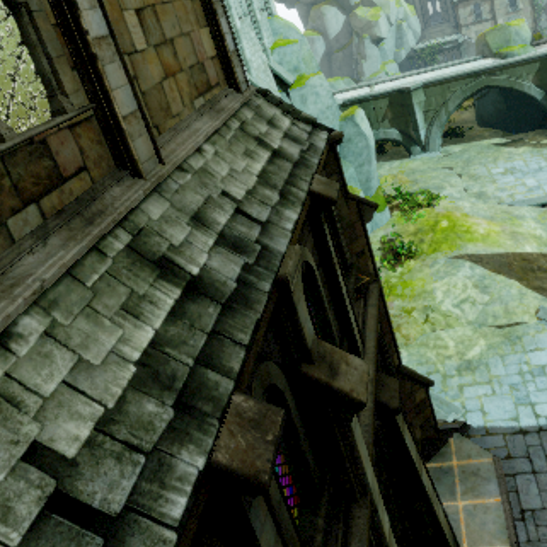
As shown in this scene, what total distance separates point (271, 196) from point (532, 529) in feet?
33.9

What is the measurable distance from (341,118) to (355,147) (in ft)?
4.93

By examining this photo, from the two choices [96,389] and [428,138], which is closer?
[96,389]

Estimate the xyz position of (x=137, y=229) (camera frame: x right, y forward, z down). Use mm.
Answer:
(-1327, 5492, -478)

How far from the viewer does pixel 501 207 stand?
25.3 meters

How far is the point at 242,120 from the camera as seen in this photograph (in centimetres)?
885

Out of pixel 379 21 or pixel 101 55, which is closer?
pixel 101 55

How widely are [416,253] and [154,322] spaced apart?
19.2 meters

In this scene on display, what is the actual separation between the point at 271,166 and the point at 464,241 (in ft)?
53.6

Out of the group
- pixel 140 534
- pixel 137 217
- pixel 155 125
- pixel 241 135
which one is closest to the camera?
pixel 140 534

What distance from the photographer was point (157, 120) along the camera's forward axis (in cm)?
692

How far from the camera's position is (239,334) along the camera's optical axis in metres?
5.27

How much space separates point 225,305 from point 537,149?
30.5 metres

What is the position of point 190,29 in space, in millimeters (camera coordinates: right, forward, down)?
(-1337, 8243, -3894)

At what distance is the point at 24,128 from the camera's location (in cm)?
498

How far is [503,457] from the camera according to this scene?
14.6m

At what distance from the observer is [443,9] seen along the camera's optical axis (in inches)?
2414

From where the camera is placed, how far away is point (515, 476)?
1412 cm

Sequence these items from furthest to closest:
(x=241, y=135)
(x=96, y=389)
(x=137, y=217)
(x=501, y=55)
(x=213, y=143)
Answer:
(x=501, y=55), (x=241, y=135), (x=213, y=143), (x=137, y=217), (x=96, y=389)

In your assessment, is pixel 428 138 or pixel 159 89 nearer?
pixel 159 89

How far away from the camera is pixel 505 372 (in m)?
17.0

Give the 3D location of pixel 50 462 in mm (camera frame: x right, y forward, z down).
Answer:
(-1329, 3684, 1088)

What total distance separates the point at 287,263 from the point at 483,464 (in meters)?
10.5
